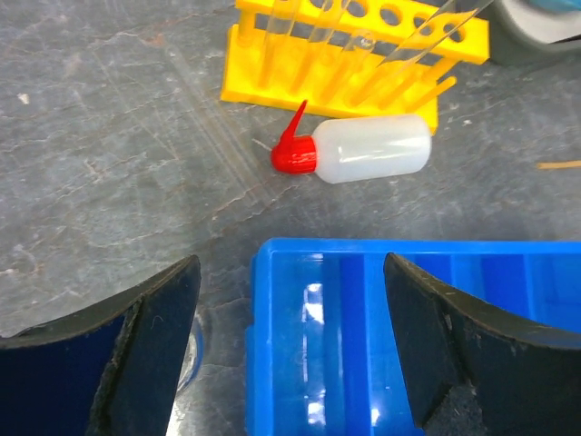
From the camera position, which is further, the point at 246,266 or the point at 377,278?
the point at 377,278

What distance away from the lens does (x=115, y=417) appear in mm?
79

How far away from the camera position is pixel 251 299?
1.063 ft

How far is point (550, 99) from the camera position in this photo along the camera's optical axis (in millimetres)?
457

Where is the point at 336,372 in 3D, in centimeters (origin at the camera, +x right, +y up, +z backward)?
(3.8, -14.2, -32.9)

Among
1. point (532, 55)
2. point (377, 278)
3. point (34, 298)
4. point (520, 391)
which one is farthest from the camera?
point (532, 55)

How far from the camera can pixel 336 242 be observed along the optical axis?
263mm

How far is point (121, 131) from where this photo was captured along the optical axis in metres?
0.321

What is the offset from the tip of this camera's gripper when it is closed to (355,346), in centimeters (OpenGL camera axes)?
(5.2, -8.9, -15.1)

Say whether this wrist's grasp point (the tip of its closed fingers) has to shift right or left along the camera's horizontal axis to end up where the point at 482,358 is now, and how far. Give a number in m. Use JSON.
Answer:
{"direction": "right", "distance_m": 0.039}

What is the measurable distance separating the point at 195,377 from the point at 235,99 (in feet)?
0.847

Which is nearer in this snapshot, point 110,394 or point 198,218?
point 110,394

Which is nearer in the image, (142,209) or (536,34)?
(142,209)

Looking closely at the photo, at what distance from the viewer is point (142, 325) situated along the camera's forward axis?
0.092 meters

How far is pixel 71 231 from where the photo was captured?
29.8 centimetres

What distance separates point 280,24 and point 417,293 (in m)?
0.253

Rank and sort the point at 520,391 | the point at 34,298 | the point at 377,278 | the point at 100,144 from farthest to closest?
1. the point at 377,278
2. the point at 100,144
3. the point at 34,298
4. the point at 520,391

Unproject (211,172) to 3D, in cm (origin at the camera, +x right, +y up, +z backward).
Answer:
(-7.9, 4.4, -33.5)

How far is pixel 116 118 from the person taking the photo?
322 mm

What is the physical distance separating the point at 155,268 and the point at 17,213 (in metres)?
0.119

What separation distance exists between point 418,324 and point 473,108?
0.398 meters

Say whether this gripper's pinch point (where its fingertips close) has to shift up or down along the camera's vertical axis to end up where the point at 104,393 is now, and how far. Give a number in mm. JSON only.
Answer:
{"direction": "down", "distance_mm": 18}

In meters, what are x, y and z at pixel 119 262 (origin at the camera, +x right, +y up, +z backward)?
(-0.151, -0.037, -0.303)

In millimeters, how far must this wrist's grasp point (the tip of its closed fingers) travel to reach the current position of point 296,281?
188

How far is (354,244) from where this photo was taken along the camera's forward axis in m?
0.266

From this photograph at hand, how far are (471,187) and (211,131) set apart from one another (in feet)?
0.961

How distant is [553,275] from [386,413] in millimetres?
238
